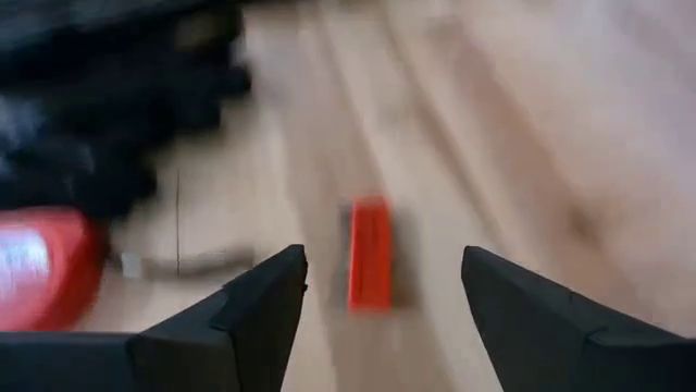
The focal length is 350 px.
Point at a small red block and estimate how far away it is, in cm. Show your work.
Pixel: (370, 253)
Opposite edges: (369, 196), (369, 310)
Size in pixels = 310 - 196 = 114 px
Physical size ≈ 5.4 cm
Distance = focal length * physical size / size in pixels = 350 * 5.4 / 114 = 16.6 cm
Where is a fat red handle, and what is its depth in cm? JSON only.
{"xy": [44, 267], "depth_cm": 15.1}
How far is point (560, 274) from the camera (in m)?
0.150
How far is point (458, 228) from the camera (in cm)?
16.3
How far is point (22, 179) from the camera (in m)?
0.176
